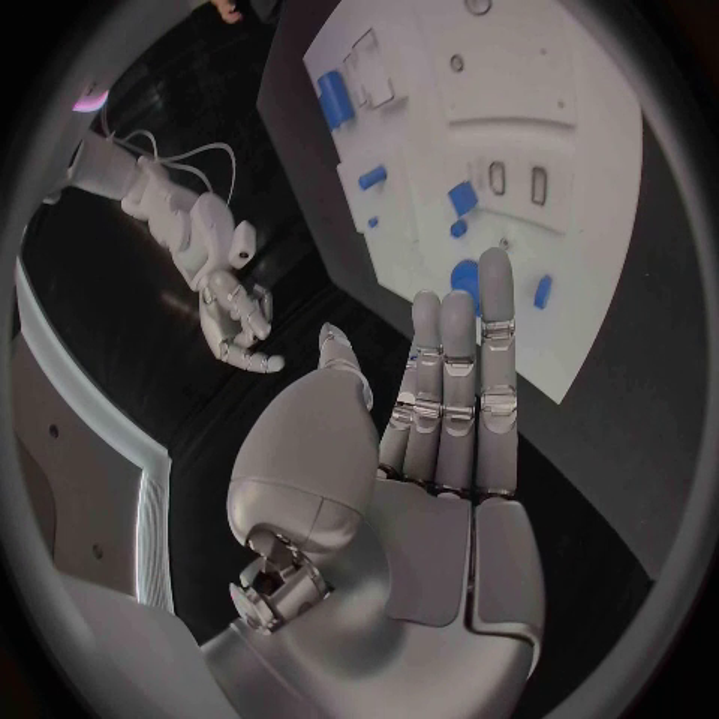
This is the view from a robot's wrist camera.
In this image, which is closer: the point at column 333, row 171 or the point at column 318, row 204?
point at column 333, row 171
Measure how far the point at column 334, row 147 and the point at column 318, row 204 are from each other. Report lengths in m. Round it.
0.24
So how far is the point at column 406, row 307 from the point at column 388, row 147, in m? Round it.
0.29
